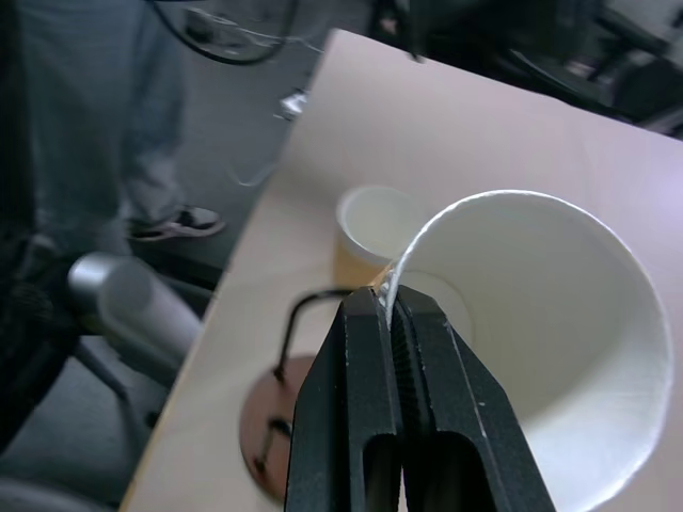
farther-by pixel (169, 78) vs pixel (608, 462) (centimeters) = 76.1
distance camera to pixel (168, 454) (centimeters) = 27.7
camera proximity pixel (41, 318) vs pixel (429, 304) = pixel (429, 304)
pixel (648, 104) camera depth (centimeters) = 89.4
